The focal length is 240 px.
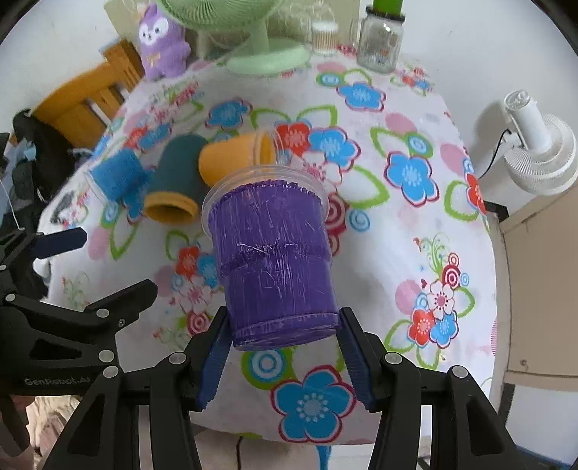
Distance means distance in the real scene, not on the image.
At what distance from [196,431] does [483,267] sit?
40.1 centimetres

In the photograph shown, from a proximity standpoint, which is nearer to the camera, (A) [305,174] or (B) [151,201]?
(A) [305,174]

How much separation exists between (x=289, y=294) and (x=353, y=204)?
198 mm

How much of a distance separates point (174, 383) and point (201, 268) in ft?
0.67

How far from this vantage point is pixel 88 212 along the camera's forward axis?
29.9cm

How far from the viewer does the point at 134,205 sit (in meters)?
0.29

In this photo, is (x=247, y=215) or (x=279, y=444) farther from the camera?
(x=279, y=444)

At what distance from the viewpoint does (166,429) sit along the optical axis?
3.8cm

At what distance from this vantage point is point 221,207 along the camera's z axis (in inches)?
4.32

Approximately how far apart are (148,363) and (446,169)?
470 mm

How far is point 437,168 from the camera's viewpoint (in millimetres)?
277

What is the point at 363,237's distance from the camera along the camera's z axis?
9.78 inches

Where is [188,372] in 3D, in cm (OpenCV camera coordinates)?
(-3.5, 4.6, 6.5)

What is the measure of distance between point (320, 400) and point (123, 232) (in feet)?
1.08

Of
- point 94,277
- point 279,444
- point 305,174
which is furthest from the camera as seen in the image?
point 94,277

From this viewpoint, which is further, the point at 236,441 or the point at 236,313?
the point at 236,441

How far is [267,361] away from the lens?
21.0cm

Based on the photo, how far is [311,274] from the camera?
9.6 centimetres

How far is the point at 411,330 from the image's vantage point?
209mm

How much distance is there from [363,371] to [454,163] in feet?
1.14

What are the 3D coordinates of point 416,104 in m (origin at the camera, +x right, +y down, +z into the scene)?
(0.226, -0.237, 0.328)

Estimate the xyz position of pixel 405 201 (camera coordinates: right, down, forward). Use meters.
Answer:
(0.142, -0.043, 0.261)

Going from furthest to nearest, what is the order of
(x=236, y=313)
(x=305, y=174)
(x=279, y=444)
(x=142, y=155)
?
(x=142, y=155) → (x=279, y=444) → (x=305, y=174) → (x=236, y=313)
